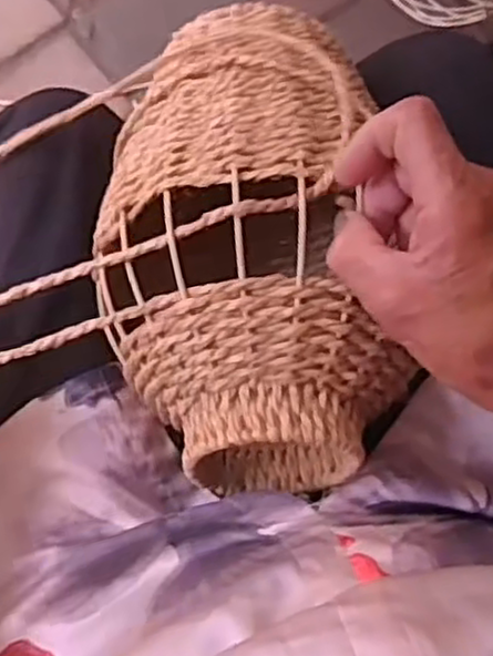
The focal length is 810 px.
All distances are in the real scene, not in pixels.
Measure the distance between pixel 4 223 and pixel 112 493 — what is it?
6.75 inches

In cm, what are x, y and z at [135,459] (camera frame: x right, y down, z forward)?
(-5.7, 6.7, 41.1)

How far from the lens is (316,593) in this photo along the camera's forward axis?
30.7 centimetres

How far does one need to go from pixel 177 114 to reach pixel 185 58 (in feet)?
0.171

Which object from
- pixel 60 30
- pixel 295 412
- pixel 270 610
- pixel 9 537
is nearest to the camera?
pixel 270 610

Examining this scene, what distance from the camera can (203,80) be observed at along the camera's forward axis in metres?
0.407

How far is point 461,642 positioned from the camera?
271mm

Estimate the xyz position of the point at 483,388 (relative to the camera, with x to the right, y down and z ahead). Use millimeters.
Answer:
(95, 24, 320)

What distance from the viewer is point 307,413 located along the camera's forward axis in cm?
34.8

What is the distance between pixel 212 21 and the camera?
0.448 metres

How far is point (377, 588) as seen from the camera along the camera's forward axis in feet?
0.968

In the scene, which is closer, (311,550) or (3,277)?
(311,550)

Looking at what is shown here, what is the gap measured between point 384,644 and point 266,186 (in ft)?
0.627

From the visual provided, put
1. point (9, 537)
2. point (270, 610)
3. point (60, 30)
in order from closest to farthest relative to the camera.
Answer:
point (270, 610)
point (9, 537)
point (60, 30)

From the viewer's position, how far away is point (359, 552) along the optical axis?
325mm

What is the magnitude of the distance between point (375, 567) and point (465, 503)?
0.241ft

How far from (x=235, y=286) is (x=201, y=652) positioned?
0.481ft

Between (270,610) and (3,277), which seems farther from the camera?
(3,277)

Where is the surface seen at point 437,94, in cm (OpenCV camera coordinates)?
(10.9, -13.3, 46.3)

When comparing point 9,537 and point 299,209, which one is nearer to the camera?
point 299,209

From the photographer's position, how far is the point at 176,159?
368mm

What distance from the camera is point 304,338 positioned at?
347mm

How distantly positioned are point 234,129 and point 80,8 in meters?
0.752
